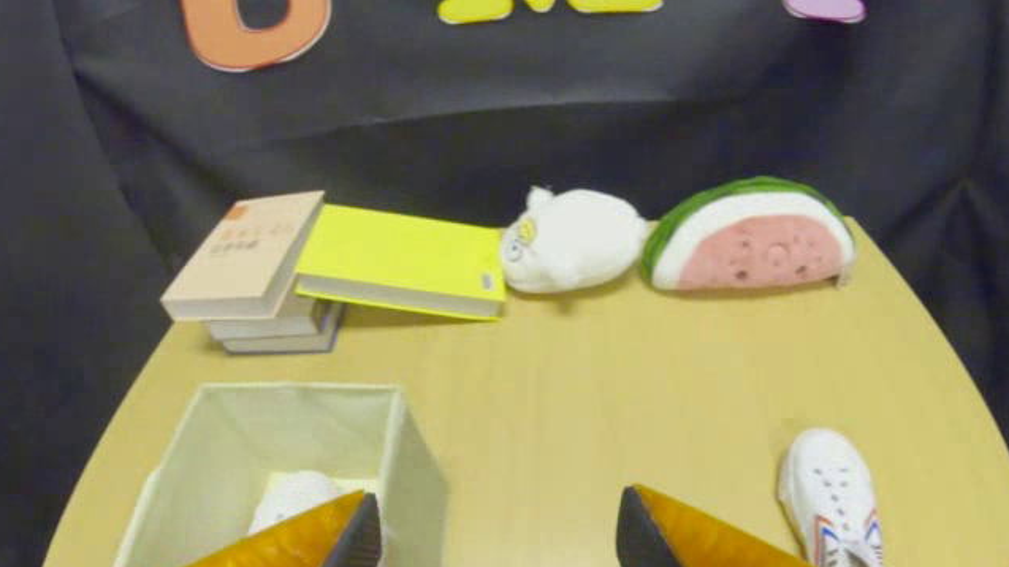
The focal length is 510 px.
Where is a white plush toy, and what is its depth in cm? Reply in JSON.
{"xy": [574, 239], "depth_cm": 60.7}
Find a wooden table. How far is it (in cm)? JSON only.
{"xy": [569, 406], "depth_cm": 51.3}
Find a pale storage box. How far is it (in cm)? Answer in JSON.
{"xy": [403, 453], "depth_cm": 33.0}
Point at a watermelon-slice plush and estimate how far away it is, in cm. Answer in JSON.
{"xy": [751, 238], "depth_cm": 57.9}
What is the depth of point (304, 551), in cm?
10.6
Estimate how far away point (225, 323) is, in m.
0.567
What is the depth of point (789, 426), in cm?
44.2
